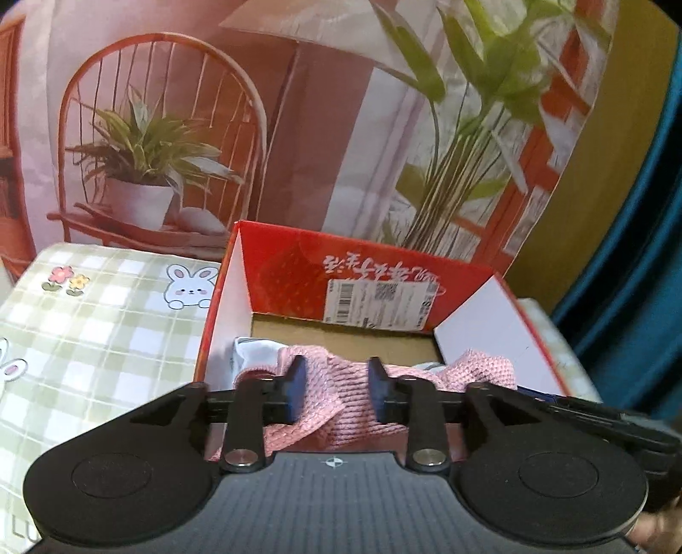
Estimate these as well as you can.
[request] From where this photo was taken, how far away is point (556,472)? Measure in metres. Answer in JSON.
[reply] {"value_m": 0.046}
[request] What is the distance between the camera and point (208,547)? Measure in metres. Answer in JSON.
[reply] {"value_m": 0.034}
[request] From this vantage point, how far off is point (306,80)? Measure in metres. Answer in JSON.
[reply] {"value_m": 0.364}
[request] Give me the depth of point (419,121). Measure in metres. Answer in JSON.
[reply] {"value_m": 0.406}
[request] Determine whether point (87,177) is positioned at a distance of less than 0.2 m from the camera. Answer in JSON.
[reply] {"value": false}
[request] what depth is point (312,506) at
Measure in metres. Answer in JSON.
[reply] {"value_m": 0.047}
